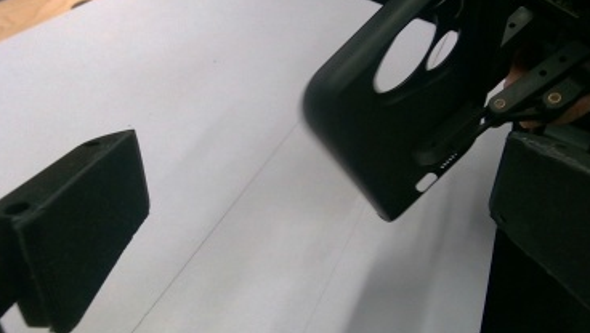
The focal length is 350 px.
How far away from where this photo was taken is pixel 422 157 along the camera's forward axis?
0.175m

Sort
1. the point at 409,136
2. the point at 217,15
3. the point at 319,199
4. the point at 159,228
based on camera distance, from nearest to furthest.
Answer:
the point at 409,136
the point at 159,228
the point at 319,199
the point at 217,15

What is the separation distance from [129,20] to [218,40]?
10.7 cm

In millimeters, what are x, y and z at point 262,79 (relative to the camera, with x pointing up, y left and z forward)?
(94, 35, 376)

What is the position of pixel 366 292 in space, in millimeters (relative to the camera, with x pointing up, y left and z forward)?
(-91, -51, 248)

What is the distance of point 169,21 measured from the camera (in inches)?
16.38

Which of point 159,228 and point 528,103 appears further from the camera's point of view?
point 159,228

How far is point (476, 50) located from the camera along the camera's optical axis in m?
0.143

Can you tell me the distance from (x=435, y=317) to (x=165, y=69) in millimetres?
335

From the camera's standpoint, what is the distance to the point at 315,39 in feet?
1.433

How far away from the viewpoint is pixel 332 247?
266mm

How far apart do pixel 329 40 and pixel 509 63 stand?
0.908 feet

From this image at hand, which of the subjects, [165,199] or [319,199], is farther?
[319,199]

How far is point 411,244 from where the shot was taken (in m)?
0.277

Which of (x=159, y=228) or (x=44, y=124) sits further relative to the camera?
(x=44, y=124)

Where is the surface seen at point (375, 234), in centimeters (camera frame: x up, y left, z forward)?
(-5.5, -6.5, 27.8)

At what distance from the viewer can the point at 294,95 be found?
0.366m

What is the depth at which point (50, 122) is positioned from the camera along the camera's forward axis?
11.80 inches

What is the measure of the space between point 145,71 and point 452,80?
308 mm

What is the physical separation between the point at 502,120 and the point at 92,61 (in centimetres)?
36.9

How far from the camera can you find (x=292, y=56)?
40.8cm

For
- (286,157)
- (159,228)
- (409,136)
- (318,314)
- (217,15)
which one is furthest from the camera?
(217,15)

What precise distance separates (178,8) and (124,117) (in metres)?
0.194
